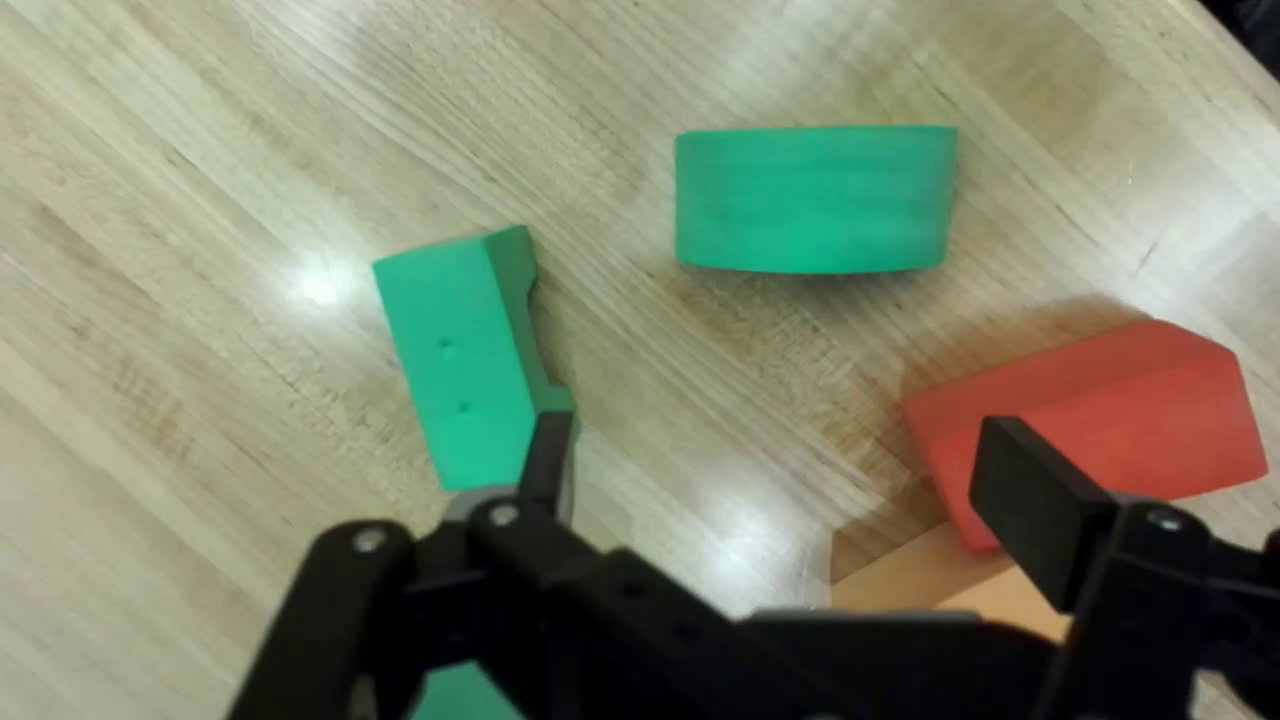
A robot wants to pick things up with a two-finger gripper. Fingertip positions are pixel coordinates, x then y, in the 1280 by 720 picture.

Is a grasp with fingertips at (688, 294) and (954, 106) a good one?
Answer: Yes

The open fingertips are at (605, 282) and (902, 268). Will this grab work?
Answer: No

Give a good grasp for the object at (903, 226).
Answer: [[802, 294], [813, 89]]

